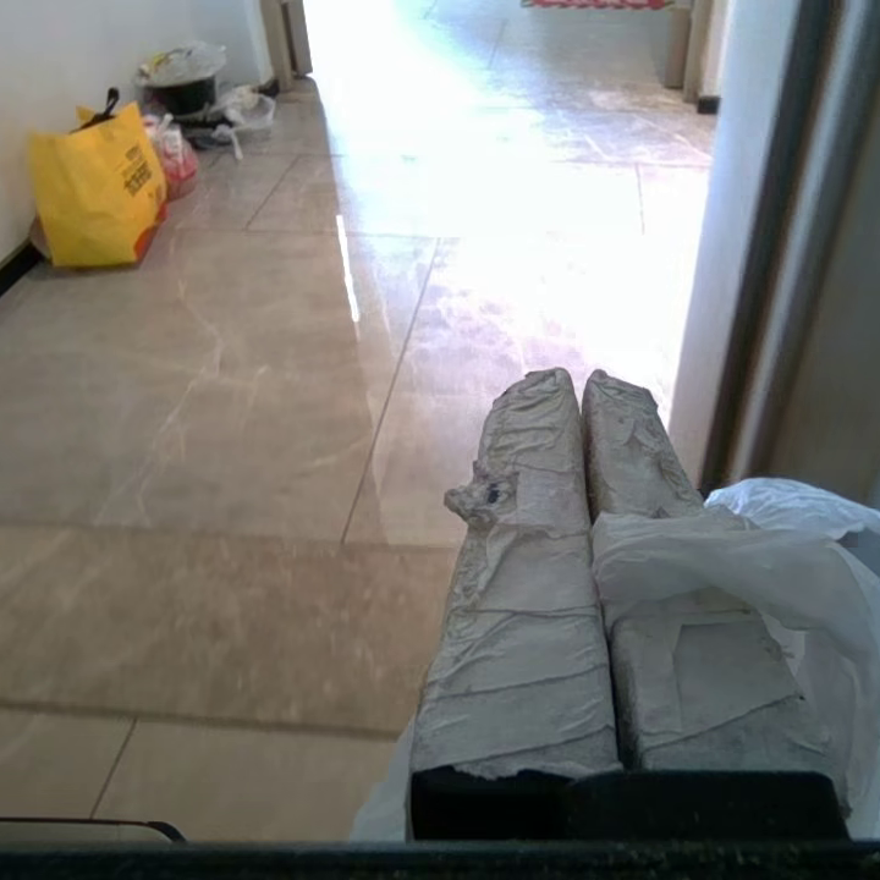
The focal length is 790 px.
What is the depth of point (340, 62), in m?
2.552
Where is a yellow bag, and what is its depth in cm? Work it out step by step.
Location: (95, 172)
Edges: (38, 209), (163, 174)
Apparent size = sqrt((163 - 38)^2 + (209 - 174)^2) = 130 px
Physical size ≈ 24.7 cm
Depth = focal length * physical size / apparent size = 790 * 24.7 / 130 = 150.1 cm
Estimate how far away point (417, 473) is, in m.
1.104
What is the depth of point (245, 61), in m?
2.200
